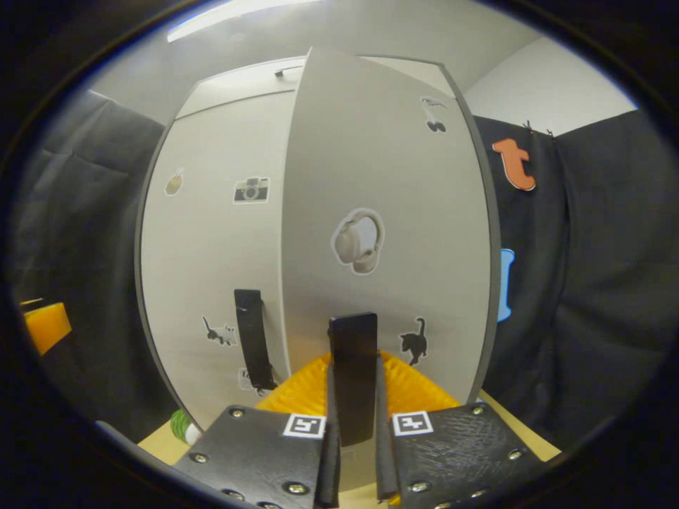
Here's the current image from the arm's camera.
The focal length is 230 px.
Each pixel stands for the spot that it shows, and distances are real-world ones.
Straight-line distance, pixel (547,220) to pixel (210,317): 112.5 centimeters.
Pixel (452,326) lies at roughly 25.0 centimeters from the camera.
The scene depth at pixel (511,259) is 67.7 centimeters.
The distance from the camera to pixel (547,220) comes out to 63.5 centimeters.
Along the camera's viewing axis, pixel (210,317) is 24.7 centimeters out.
The camera is separated from pixel (496,297) by 24.9 centimeters.
As the crow flies, pixel (511,259) to pixel (496,297) is 61.1 centimeters.
Looking through the camera, pixel (201,136) is about 26.2 centimeters away.
